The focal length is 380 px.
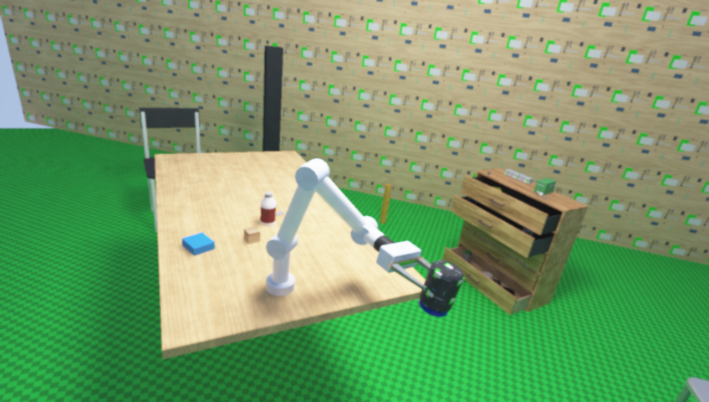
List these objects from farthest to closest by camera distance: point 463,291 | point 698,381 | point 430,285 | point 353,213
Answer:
point 463,291, point 698,381, point 353,213, point 430,285

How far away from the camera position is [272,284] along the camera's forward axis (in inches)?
42.93

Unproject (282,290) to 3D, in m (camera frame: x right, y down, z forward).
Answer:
(-0.207, 0.254, 1.088)

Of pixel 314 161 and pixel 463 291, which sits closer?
pixel 314 161

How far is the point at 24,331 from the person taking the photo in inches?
74.75

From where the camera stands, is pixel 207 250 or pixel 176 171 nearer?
pixel 207 250

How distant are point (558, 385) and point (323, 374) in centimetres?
121.5

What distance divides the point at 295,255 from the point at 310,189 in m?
0.433

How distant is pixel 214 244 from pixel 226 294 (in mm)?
251

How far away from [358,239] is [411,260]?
0.173 m

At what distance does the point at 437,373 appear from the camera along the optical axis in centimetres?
195.4

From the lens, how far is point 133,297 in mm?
2205

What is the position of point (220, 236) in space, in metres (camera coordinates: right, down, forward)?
(-0.479, 0.127, 1.361)

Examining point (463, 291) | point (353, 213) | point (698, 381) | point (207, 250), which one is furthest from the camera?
point (463, 291)

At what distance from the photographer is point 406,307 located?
2.408 metres

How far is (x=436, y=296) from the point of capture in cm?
90.7

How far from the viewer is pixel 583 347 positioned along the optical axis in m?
2.264

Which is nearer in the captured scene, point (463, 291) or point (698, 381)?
point (698, 381)

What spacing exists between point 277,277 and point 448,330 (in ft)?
4.950

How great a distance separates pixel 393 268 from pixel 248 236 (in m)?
0.586

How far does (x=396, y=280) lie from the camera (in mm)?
1237

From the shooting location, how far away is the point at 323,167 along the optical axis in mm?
960

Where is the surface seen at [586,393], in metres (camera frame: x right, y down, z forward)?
(1.189, 0.983, 1.951)
